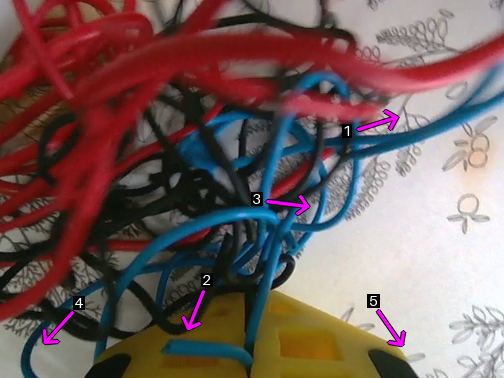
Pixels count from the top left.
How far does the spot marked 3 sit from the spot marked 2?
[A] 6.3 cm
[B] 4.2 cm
[B]
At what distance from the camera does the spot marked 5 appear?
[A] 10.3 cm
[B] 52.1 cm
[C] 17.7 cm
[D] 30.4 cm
[A]
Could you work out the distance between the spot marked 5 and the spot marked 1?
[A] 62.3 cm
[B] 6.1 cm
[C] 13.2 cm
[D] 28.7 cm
[B]
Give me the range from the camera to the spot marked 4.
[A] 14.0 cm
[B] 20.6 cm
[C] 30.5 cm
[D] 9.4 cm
[D]
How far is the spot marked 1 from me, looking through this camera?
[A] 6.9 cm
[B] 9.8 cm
[B]
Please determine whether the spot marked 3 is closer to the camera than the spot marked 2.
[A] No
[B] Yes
[A]
